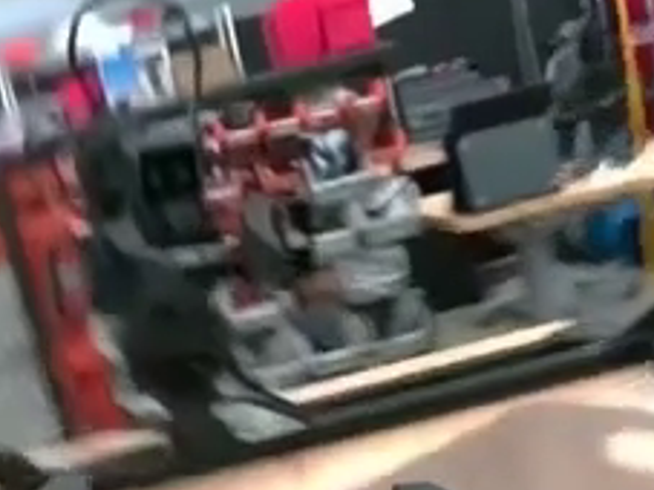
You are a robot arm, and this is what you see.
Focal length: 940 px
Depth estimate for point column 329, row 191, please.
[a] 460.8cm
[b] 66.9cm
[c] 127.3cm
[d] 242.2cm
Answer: d
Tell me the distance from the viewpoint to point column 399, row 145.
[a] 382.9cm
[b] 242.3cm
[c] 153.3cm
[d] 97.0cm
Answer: b
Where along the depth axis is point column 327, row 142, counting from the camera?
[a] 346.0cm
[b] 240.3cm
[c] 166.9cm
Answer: b
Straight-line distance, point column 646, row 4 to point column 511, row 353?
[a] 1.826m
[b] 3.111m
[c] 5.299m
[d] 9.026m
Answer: b
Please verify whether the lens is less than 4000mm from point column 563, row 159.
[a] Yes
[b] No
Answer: a
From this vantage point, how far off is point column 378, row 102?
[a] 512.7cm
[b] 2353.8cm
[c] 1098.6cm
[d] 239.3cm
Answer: d
